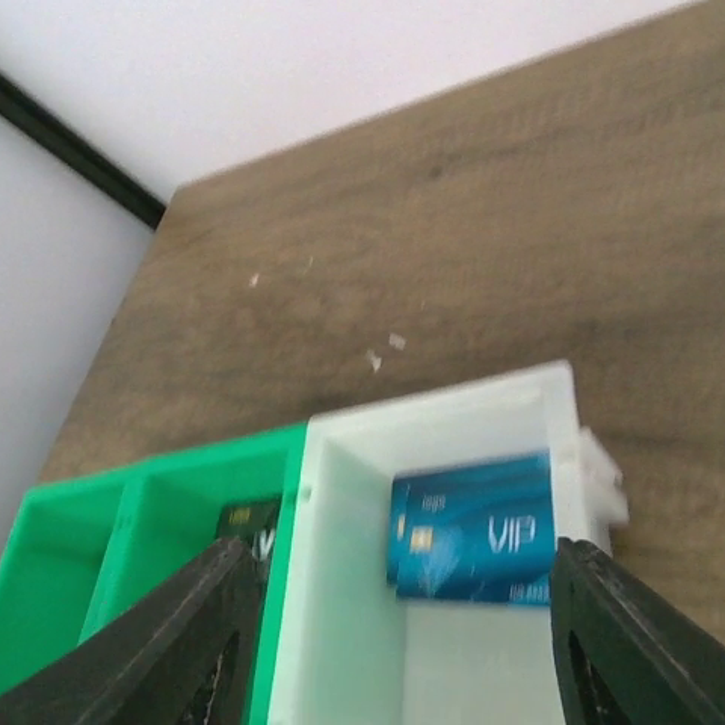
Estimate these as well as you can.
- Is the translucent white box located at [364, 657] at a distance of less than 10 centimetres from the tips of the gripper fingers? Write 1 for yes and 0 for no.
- 0
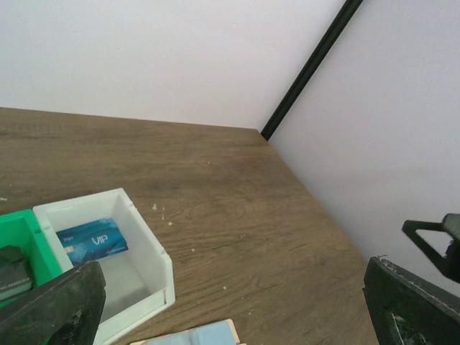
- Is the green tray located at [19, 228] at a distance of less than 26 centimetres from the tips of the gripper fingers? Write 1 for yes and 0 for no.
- 0
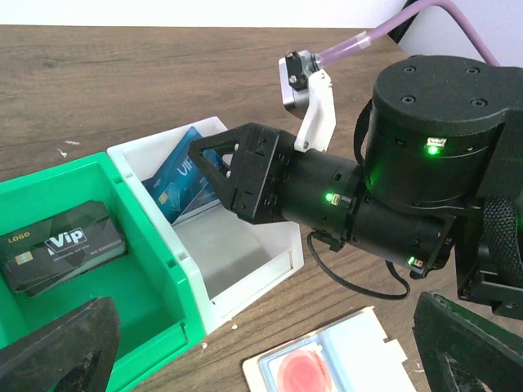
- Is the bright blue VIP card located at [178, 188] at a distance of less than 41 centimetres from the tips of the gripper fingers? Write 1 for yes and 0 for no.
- 1
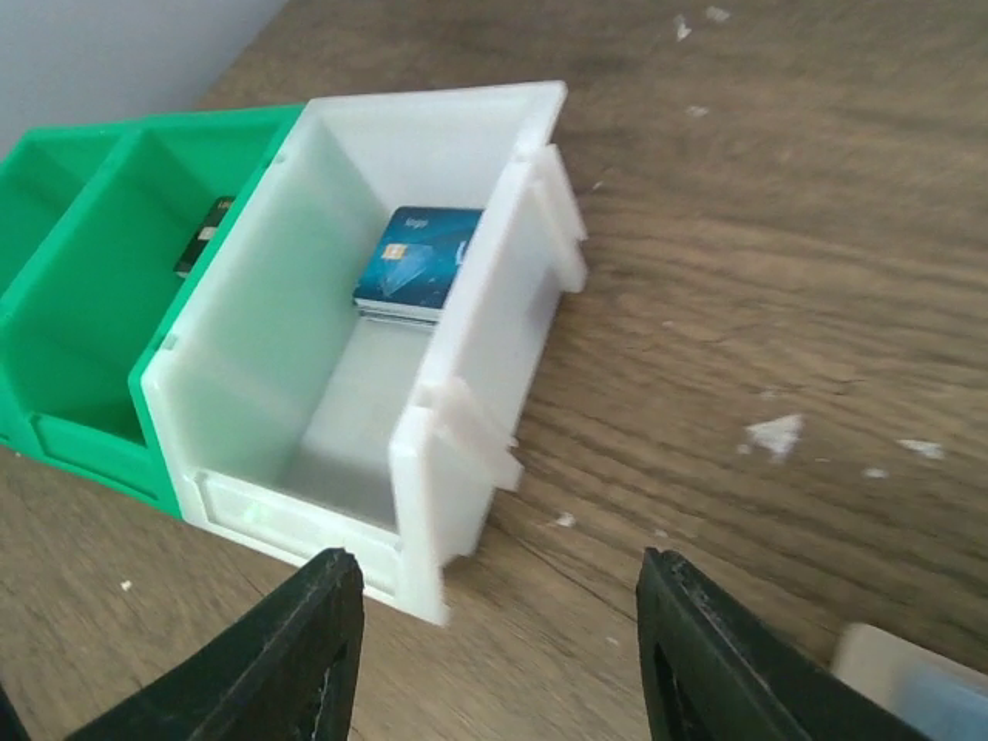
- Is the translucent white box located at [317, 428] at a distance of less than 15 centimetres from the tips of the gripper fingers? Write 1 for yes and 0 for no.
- 0
